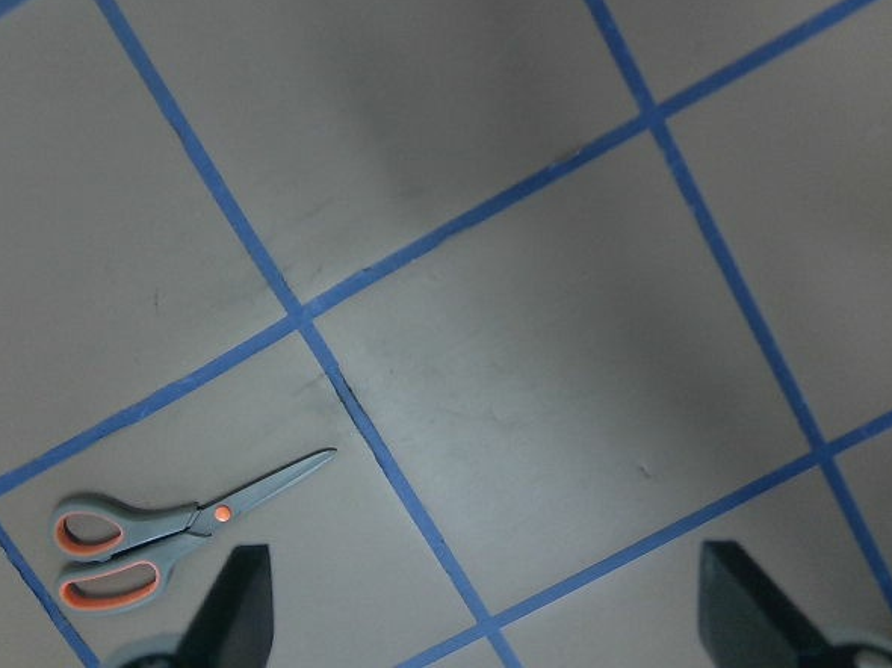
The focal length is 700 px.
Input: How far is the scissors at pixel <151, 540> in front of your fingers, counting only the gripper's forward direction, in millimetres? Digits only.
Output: 277
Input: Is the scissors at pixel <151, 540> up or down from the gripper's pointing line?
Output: down
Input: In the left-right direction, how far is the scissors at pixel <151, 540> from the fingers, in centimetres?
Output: left: 18.8
